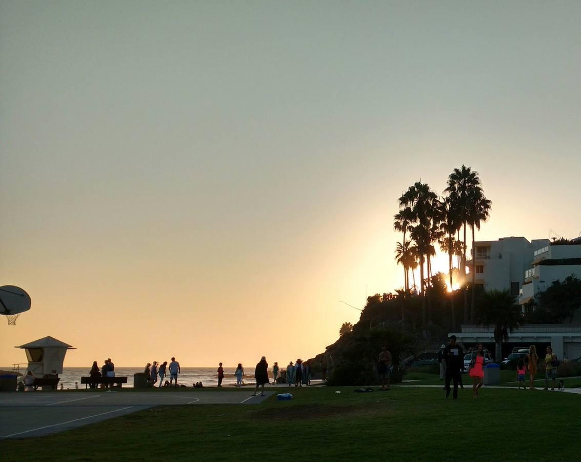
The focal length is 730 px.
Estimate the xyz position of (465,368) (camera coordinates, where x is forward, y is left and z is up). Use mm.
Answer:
(52125, -12498, -9841)

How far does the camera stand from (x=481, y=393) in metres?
23.7

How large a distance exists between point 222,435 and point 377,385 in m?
24.5

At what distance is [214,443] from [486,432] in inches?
213

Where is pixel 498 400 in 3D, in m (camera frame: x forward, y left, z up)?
(21.03, -6.00, -4.89)

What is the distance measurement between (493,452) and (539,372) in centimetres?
3103

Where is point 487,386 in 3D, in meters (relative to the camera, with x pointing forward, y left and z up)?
(30.86, -8.35, -6.59)

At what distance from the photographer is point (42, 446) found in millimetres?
14188

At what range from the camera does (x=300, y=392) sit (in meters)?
32.5

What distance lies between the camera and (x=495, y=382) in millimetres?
34031

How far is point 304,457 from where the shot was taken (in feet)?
40.5

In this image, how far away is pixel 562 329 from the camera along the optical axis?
7050 centimetres

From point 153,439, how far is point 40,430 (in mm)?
3500

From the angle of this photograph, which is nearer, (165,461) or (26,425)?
(165,461)

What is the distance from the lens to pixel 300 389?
36250 millimetres

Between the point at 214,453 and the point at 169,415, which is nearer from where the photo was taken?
the point at 214,453

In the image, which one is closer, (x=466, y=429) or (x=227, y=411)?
(x=466, y=429)

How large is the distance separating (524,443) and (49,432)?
33.9 feet

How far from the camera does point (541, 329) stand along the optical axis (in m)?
71.0

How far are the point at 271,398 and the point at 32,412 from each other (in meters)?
9.69

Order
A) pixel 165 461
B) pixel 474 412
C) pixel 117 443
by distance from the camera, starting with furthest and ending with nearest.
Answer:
pixel 474 412 → pixel 117 443 → pixel 165 461

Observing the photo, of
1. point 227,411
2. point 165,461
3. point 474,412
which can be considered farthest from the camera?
point 227,411

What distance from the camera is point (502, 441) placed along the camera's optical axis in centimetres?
1347
